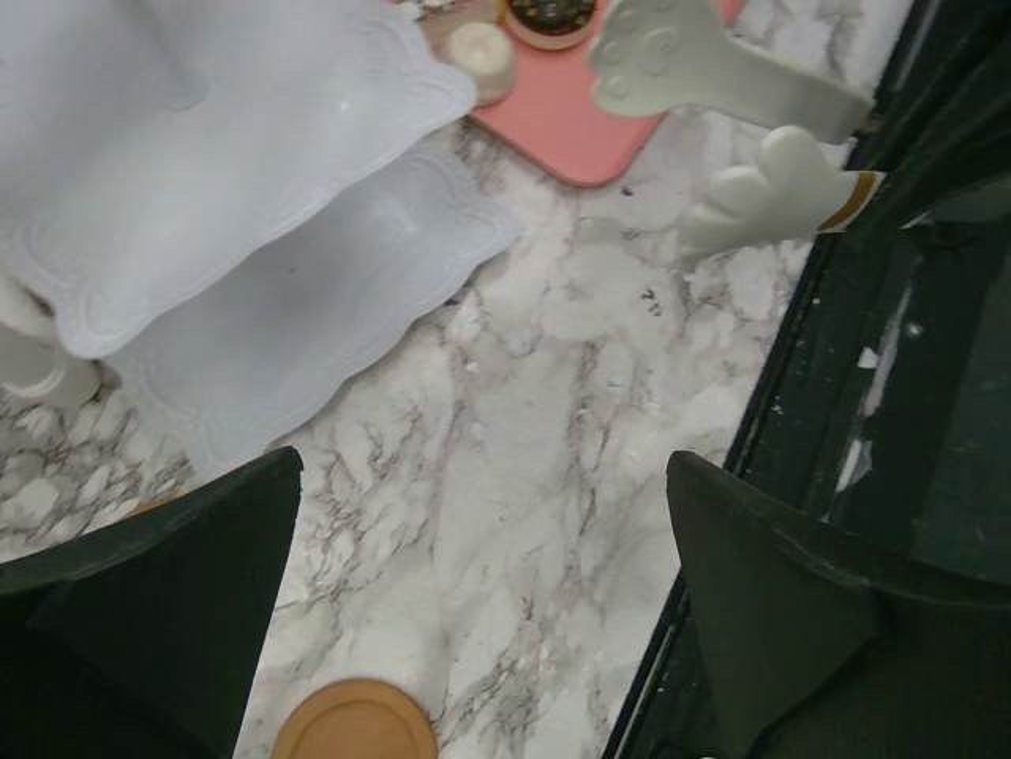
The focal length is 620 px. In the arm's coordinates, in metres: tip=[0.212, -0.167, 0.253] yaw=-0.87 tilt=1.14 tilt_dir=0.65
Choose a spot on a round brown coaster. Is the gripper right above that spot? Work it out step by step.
Round brown coaster: pixel (356, 718)
Spot straight below the gripper: (457, 519)
Gap right in the picture ≈ -0.055 m
Gap up in the picture ≈ -0.110 m
Picture right, in the arm's axes = (cos(yaw), sin(yaw)) = (cos(-0.87), sin(-0.87)) = (0.645, -0.764)
Picture up, in the arm's axes = (-sin(yaw), cos(yaw)) = (0.764, 0.645)
Move = gap right * picture right + gap up * picture up = -0.055 * (0.645, -0.764) + (-0.110) * (0.764, 0.645) = (-0.120, -0.029) m
Target = tip + move = (0.212, -0.167) + (-0.120, -0.029) = (0.092, -0.196) m
Distance to move = sqrt((-0.120)^2 + (-0.029)^2) = 0.123 m
Lined up (within 0.02 m)? 0.123 >= 0.02, so no
